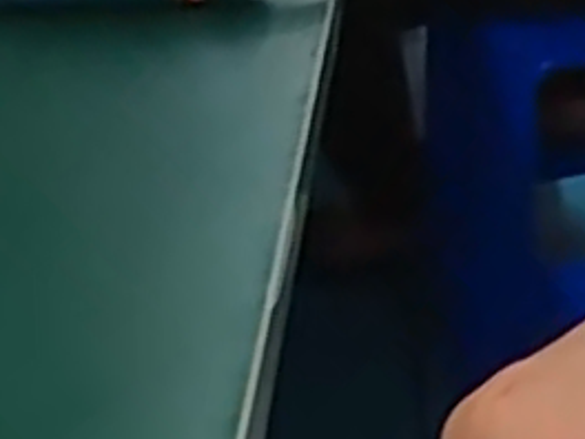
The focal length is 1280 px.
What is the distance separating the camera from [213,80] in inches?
25.14

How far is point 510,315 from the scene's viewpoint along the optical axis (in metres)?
1.492

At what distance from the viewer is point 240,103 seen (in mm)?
663

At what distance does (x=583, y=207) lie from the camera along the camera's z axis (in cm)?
184.9

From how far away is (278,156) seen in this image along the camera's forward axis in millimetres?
704

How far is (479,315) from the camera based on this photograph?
1448 millimetres

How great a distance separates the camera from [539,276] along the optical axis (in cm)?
150.3

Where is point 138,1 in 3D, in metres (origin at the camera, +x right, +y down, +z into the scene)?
(-0.069, -0.098, 0.594)

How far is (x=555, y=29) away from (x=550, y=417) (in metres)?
1.161

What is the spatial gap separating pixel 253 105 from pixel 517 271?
853 millimetres

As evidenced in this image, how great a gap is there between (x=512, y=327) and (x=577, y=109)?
1.192 ft

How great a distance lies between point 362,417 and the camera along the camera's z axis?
1.403 metres

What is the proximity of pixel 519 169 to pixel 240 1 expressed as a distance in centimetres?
86.6

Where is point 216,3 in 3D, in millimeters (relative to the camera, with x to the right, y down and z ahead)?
(-35, -99, 600)

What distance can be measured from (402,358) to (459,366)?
94mm

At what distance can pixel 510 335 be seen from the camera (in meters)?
1.496

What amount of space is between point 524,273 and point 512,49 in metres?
0.290

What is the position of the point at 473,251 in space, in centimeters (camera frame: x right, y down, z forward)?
(20.0, 3.5, 141.1)
